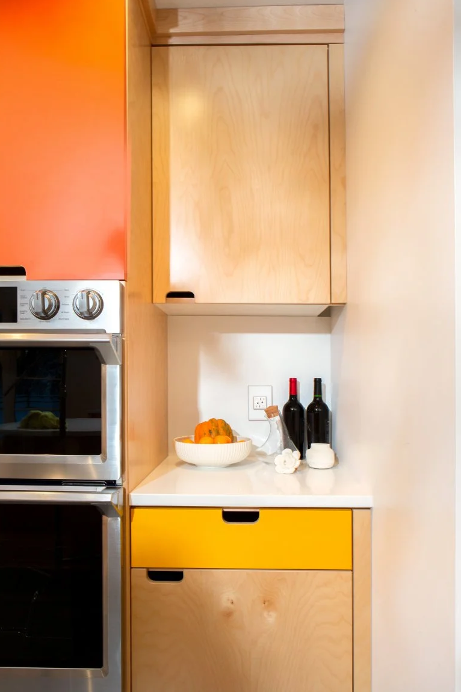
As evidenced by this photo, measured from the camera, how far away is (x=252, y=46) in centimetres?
157

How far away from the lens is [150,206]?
1.54m

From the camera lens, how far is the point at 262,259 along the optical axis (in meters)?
1.55

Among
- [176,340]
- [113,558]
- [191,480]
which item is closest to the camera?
[113,558]

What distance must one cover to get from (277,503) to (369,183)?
85 cm

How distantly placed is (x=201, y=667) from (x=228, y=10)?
188cm

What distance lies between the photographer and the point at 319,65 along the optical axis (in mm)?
1571

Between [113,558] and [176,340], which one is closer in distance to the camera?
[113,558]

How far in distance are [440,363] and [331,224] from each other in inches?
33.7

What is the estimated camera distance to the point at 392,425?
1069 millimetres

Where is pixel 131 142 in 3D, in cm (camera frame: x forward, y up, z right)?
(130, 53, -26)

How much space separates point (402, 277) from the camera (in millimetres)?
1006

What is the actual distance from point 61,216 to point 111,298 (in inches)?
9.8

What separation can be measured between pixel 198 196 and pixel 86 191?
1.39 ft

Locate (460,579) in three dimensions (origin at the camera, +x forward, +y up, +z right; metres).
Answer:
(0.75, -0.35, 0.35)

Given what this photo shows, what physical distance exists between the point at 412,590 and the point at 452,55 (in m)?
0.93

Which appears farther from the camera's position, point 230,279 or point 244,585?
point 230,279

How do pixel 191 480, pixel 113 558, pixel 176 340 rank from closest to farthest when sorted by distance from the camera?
1. pixel 113 558
2. pixel 191 480
3. pixel 176 340

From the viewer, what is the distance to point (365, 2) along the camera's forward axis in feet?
4.18

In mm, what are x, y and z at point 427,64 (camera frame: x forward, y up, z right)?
(861, 489, 342)

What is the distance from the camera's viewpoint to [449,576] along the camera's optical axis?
0.77m

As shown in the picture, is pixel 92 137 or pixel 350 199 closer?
pixel 92 137

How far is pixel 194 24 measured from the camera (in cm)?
156
